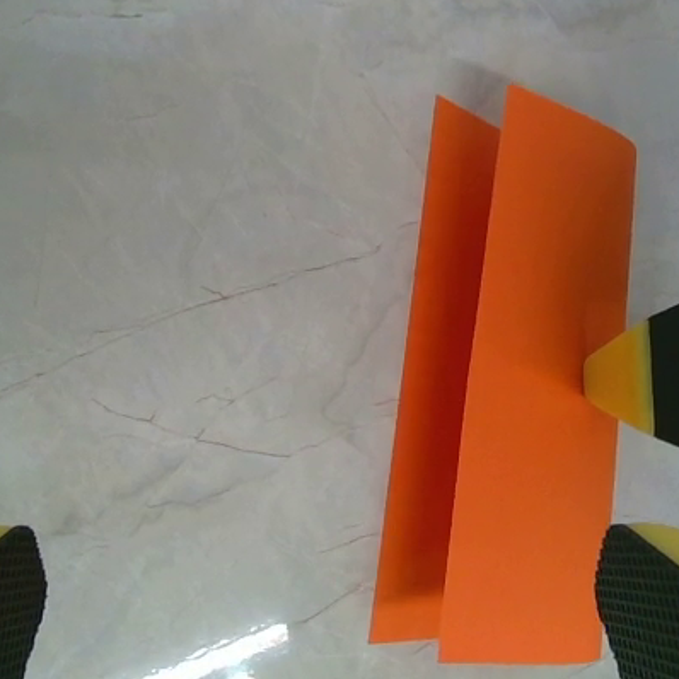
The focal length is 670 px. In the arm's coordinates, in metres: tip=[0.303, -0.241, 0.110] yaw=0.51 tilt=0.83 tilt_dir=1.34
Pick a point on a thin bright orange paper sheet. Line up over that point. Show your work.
Thin bright orange paper sheet: at (502, 466)
Where the gripper would land: (95, 485)
Offset right in the image ≈ 0.127 m
Offset up in the image ≈ -0.002 m
Image right, in the arm's axes = (cos(yaw), sin(yaw)) = (cos(0.51), sin(0.51)) = (0.873, 0.488)
Image up, in the arm's axes = (-sin(yaw), cos(yaw)) = (-0.488, 0.873)
Move = offset right * image right + offset up * image up = 0.127 * (0.873, 0.488) + (-0.002) * (-0.488, 0.873) = (0.112, 0.060) m
Target = tip + move = (0.303, -0.241) + (0.112, 0.060) = (0.415, -0.181) m
Length of the move = sqrt(0.112^2 + 0.060^2) = 0.127 m
Already lined up (within 0.02 m)? 0.127 >= 0.02, so no
